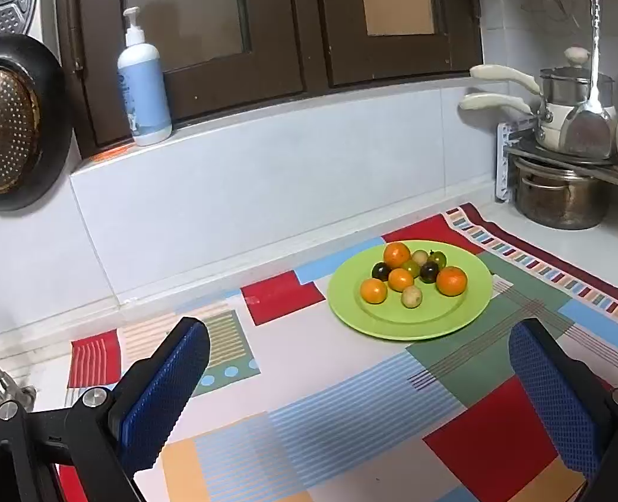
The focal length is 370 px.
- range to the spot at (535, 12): 496 mm.
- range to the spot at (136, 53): 374 mm.
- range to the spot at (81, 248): 442 mm.
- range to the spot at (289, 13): 469 mm.
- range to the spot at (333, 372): 386 mm.
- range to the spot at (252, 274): 537 mm.
